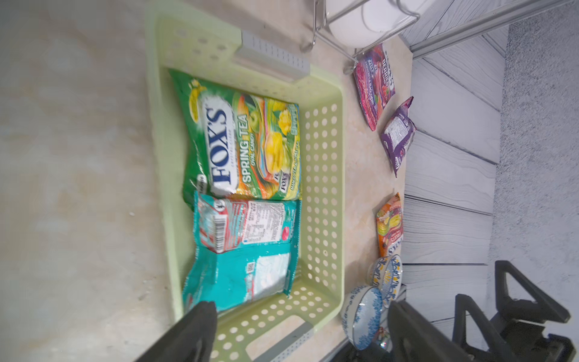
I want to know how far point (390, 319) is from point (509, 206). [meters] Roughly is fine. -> 0.67
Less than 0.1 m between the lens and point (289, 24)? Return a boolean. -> false
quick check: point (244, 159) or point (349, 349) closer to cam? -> point (244, 159)
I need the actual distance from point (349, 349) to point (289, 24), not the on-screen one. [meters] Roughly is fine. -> 0.59
